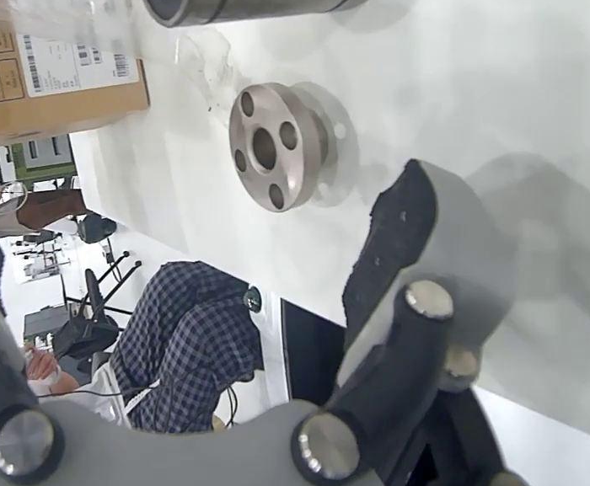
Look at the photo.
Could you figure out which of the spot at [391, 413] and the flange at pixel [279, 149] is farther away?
The farther one is the flange at pixel [279, 149].
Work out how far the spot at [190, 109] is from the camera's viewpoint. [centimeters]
27.0 cm, roughly.
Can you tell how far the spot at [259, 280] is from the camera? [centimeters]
I'd say 26.3 cm.
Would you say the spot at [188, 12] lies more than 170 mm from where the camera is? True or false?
False.
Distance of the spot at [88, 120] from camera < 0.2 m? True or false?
False.
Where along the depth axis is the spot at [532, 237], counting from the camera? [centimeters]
The spot at [532, 237] sits about 12.1 cm away.
